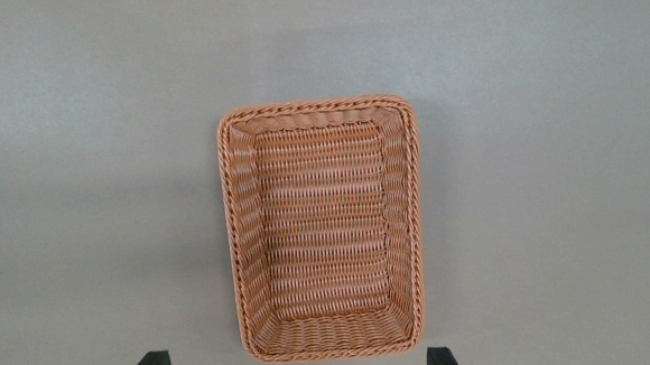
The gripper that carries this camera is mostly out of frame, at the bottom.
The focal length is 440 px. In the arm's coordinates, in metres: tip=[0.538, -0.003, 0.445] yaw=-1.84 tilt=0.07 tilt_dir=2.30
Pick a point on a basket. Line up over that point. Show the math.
Basket: at (319, 175)
Where the gripper would land: (330, 186)
Gap right in the picture: about -0.014 m
Gap up in the picture: about 0.016 m
Picture right, in the arm's axes = (cos(yaw), sin(yaw)) = (cos(-1.84), sin(-1.84)) = (-0.266, -0.964)
Picture up, in the arm's axes = (-sin(yaw), cos(yaw)) = (0.964, -0.266)
Move = gap right * picture right + gap up * picture up = -0.014 * (-0.266, -0.964) + 0.016 * (0.964, -0.266) = (0.019, 0.009) m
New position = tip + move = (0.538, -0.003) + (0.019, 0.009) = (0.557, 0.006) m
Distance to move = sqrt(0.019^2 + 0.009^2) = 0.021 m
Lined up to begin with (within 0.02 m)? 0.021 >= 0.02, so no
